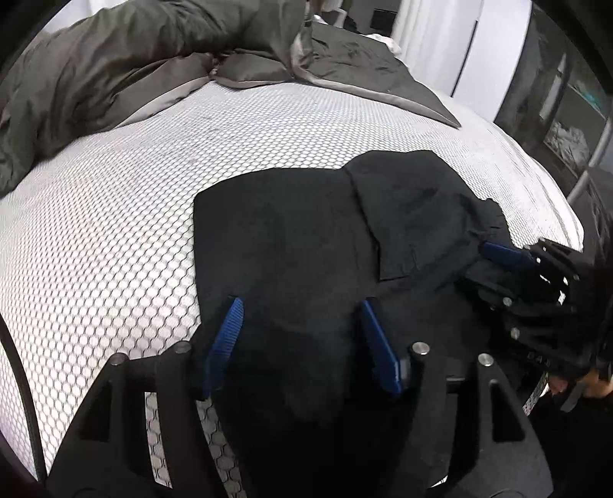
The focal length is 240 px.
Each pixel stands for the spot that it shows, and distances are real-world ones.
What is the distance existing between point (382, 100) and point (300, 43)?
0.254 meters

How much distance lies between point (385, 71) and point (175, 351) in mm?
692

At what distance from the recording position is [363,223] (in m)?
0.161

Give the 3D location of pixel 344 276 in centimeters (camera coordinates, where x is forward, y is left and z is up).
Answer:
(13.9, -2.4, -1.8)

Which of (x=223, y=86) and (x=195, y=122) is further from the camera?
(x=223, y=86)

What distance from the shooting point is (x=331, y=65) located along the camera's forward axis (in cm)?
44.8

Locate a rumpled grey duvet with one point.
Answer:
(134, 57)

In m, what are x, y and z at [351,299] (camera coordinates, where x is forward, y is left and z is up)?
(0.130, -0.027, -0.031)

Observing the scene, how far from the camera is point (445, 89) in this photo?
1.439m

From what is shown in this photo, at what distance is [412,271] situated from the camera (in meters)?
0.144

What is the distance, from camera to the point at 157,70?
12.80 inches

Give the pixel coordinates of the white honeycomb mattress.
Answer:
(114, 191)

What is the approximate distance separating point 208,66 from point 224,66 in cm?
5.8

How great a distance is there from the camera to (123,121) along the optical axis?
0.296m

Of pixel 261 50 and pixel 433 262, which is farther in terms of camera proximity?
pixel 261 50

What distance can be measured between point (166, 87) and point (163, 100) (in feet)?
0.179

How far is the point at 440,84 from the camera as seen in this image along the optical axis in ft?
4.638

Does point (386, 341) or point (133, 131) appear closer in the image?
point (386, 341)

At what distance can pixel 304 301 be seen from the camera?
0.128m
